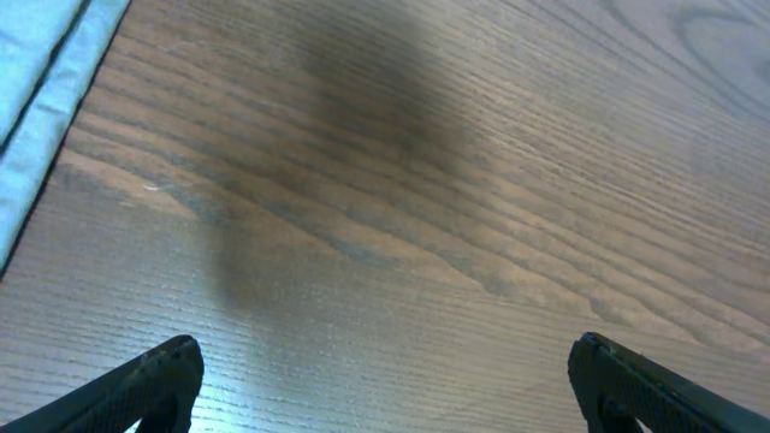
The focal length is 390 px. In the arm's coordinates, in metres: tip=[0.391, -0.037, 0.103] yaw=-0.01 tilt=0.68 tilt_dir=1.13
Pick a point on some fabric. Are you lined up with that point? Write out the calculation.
Fabric: at (57, 31)
Where the gripper would land if lowered straight down: (316, 313)
Gap right in the image ≈ -0.121 m
Gap up in the image ≈ 0.125 m
Image right, in the arm's axes = (cos(yaw), sin(yaw)) = (cos(-0.01), sin(-0.01)) = (1.000, -0.010)
Image up, in the arm's axes = (-sin(yaw), cos(yaw)) = (0.010, 1.000)
Move = gap right × image right + gap up × image up = -0.121 × (1.000, -0.010) + 0.125 × (0.010, 1.000) = (-0.120, 0.126) m
New position = tip + move = (0.391, -0.037) + (-0.120, 0.126) = (0.271, 0.089) m
Length of the move = √((-0.120)² + 0.126²) = 0.174 m
Lined up (within 0.02 m)? 0.174 ≥ 0.02, so no
